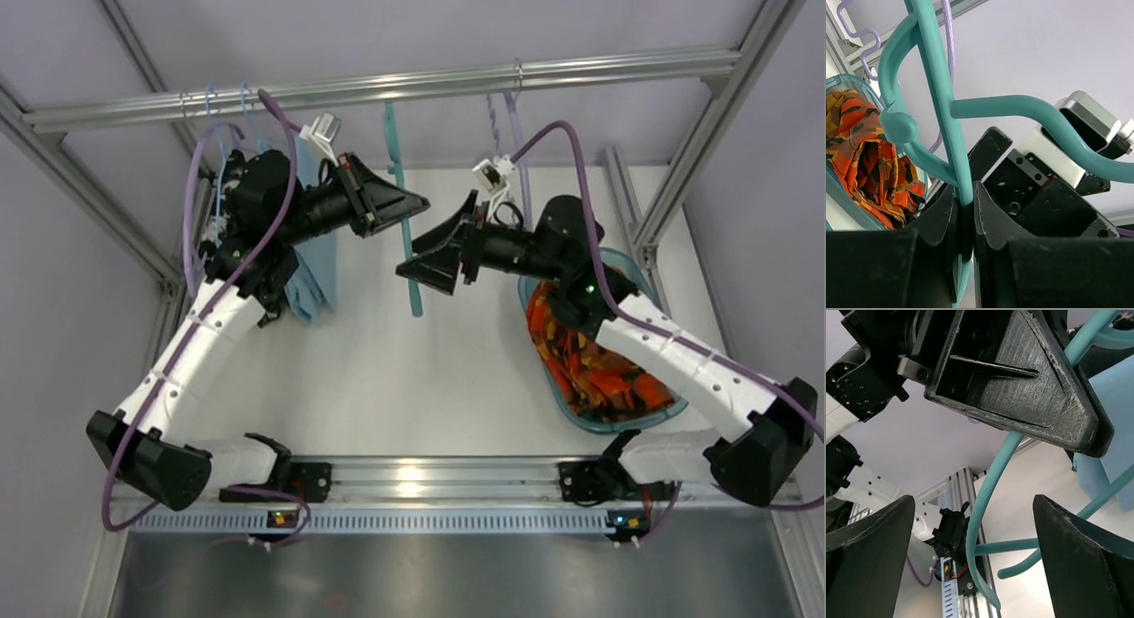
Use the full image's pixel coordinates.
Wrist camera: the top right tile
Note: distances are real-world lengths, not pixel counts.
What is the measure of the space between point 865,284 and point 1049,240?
0.96 inches

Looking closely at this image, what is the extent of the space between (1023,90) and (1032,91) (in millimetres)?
25

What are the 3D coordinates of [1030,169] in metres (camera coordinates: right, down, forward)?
(0.042, 0.013, 0.212)

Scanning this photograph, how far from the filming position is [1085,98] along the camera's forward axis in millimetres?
191

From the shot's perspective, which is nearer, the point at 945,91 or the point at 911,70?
the point at 945,91

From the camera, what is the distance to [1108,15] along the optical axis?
0.618m

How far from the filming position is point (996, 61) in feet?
2.336

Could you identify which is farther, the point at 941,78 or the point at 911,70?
the point at 911,70

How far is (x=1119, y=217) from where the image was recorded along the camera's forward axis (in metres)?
0.806

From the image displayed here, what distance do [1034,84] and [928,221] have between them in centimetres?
69.5

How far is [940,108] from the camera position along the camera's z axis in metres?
0.089

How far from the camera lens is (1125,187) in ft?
2.605

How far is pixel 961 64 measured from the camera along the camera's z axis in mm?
728

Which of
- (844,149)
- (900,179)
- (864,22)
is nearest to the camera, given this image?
(844,149)

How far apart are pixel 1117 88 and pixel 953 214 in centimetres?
72.3

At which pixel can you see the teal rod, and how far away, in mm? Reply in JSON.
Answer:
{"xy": [941, 96], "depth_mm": 86}

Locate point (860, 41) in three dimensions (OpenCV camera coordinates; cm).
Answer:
(-31.6, -29.8, 63.8)

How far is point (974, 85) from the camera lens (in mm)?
749
